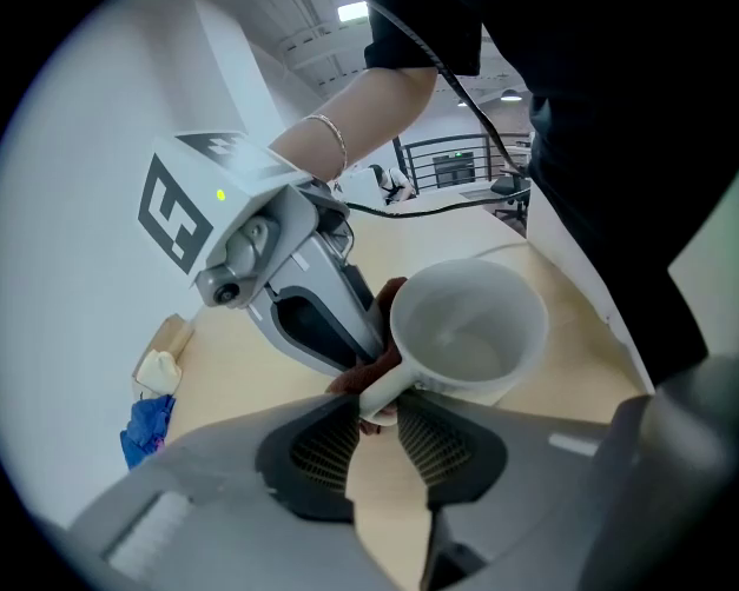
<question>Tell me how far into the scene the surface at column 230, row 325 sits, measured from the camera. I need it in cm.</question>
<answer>35.9cm.</answer>
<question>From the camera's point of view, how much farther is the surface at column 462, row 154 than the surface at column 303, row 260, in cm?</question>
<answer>246.3cm.</answer>
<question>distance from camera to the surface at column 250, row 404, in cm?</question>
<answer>19.8cm.</answer>
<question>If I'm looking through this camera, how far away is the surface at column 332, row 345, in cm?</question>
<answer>13.6cm.</answer>
